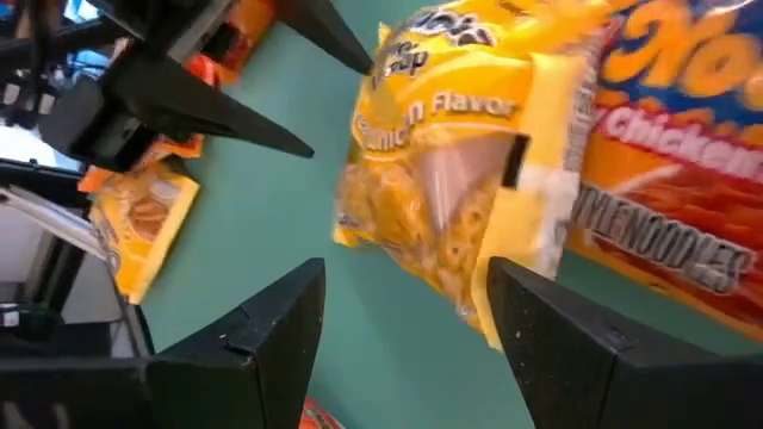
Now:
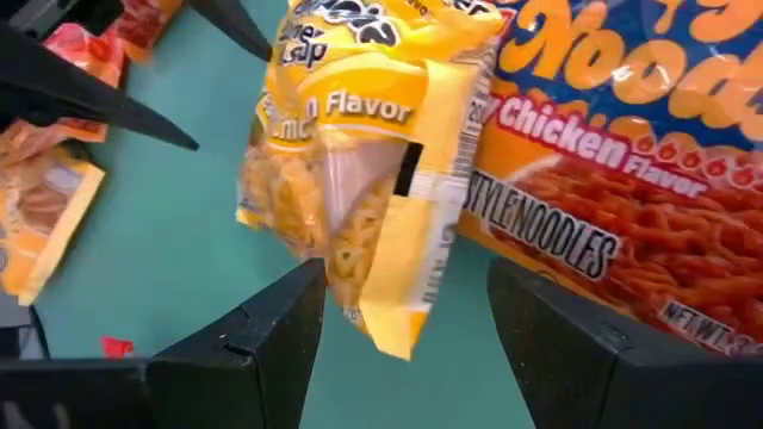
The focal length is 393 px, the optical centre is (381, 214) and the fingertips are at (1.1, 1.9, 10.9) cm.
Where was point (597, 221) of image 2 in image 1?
[725, 233]
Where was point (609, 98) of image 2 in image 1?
[738, 105]
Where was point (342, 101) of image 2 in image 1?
[447, 101]
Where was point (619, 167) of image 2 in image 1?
[752, 177]
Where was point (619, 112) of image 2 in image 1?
[751, 120]
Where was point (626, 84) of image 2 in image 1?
[760, 89]
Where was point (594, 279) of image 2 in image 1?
[721, 294]
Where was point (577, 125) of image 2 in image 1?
[700, 134]
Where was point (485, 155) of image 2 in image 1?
[591, 166]
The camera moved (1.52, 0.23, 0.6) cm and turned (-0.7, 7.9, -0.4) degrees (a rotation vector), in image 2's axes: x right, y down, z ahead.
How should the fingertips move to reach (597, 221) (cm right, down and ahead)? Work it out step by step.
In image 1: (725, 233)
Lens distortion: small
Without the rotation = (725, 233) rotated by (0.7, -7.9, 0.4) degrees = (639, 229)
Disparity in x = 639 - 597 = 42 px
Pixels from centre = 639 - 381 = 258 px
Depth = (focal length × move right - pixels from centre × move ahead) / disparity = (393 × 1.52 - 258 × 0.6) / 42 = (597.36 - 154.8) / 42 = 442.56 / 42 = 10.5 cm
Right of the camera = (x - centre x) × depth / focal length = (597 - 381) × 10.5 / 393 = 5.8 cm
Down from the camera = (y - centre y) × depth / focal length = (221 - 214) × 10.5 / 393 = 0.2 cm
Offset = (right, down, depth) - fingertips = (5.8, 0.2, 10.5) - (1.1, 1.9, 10.9) = (4.7, -1.7, -0.4) cm
Would closing now pinch that exact spot? maybe
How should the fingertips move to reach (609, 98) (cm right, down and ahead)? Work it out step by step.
In image 1: (738, 105)
Lens distortion: small
Without the rotation = (738, 105) rotated by (0.7, -7.9, 0.4) degrees = (651, 113)
Disparity in x = 651 - 609 = 42 px
Pixels from centre = 651 - 381 = 270 px
Depth = (focal length × move right - pixels from centre × move ahead) / disparity = (393 × 1.52 - 270 × 0.6) / 42 = (597.36 - 162) / 42 = 435.36 / 42 = 10.4 cm
Right of the camera = (x - centre x) × depth / focal length = (609 - 381) × 10.4 / 393 = 6.0 cm
Down from the camera = (y - centre y) × depth / focal length = (98 - 214) × 10.4 / 393 = -3.1 cm
Offset = (right, down, depth) - fingertips = (6.0, -3.1, 10.4) - (1.1, 1.9, 10.9) = (4.9, -5.0, -0.5) cm
Would closing now pinch that exact spot? no
